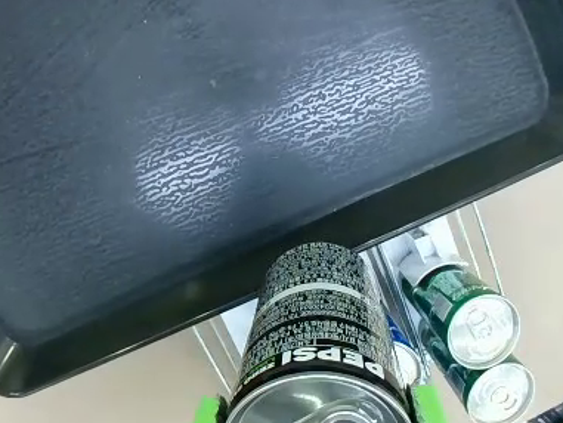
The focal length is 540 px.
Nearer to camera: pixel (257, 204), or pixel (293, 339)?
Pixel (293, 339).
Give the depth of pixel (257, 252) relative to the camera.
~308 mm.
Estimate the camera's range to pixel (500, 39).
~288 mm.
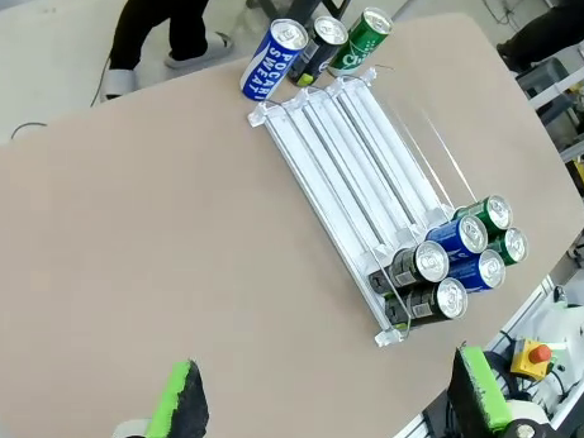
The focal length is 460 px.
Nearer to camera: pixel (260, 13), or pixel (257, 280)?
Pixel (257, 280).
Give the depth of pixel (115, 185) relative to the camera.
~543 mm.
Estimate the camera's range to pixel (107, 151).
~551 mm.
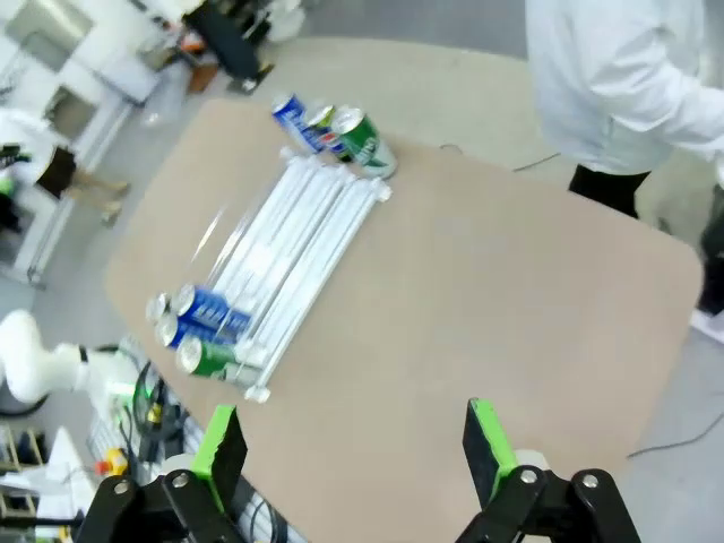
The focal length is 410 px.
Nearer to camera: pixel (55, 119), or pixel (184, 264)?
Pixel (184, 264).
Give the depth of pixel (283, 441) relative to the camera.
~579 mm.
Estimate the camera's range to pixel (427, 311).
~544 mm.
